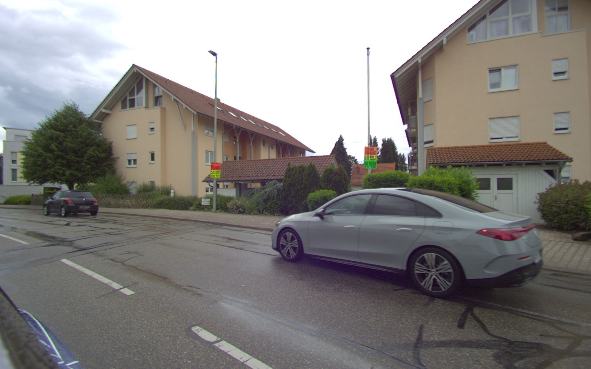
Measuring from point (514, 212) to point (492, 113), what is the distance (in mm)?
16617

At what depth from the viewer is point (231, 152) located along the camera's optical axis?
113 feet

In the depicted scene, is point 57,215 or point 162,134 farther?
point 162,134

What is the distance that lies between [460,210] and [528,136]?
16.6 meters

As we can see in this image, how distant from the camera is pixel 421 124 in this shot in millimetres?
18573

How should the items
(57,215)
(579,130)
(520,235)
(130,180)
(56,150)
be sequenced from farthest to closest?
1. (130,180)
2. (56,150)
3. (57,215)
4. (579,130)
5. (520,235)

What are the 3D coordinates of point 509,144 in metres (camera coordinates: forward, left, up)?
(14.19, -10.10, 1.78)

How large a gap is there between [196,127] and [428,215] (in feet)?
87.7

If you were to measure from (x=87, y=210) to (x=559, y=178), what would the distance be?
71.9 ft

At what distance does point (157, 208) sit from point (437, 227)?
20677 mm

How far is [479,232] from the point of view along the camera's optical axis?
3696 millimetres

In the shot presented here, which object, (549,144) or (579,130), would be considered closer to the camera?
(549,144)

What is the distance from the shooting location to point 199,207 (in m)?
19.7

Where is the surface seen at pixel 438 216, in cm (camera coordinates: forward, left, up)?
(416, -200, -43)

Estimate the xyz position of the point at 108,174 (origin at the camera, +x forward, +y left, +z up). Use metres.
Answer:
(27.52, 16.37, 0.77)

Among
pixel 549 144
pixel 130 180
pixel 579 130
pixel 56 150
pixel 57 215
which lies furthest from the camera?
pixel 130 180

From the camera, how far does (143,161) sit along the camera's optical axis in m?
29.8

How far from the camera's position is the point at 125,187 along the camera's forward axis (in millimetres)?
28202

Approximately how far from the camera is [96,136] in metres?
28.8

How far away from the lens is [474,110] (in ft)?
57.5

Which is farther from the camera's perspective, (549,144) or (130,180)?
(130,180)

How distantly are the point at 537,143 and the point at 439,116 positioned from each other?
546 cm

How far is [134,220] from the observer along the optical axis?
14.8m
